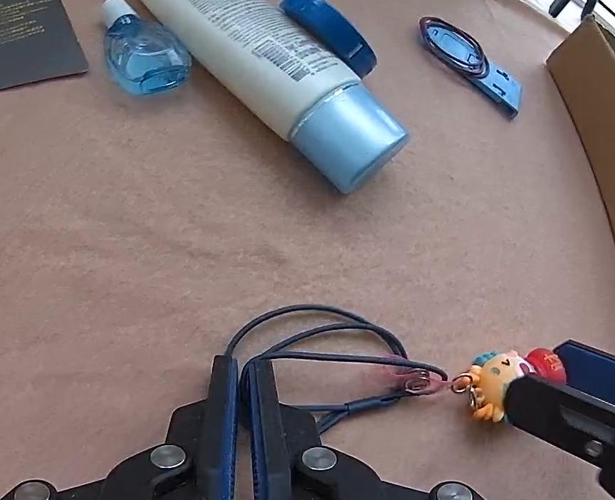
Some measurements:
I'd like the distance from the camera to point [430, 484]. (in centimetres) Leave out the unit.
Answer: 13.8
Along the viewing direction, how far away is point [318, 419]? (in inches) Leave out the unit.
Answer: 5.2
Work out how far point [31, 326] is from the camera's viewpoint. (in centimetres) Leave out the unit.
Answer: 10.8
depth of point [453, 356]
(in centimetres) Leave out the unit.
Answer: 16.2
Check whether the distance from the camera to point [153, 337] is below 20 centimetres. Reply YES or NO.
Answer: YES.
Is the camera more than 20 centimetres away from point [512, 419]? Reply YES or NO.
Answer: NO.
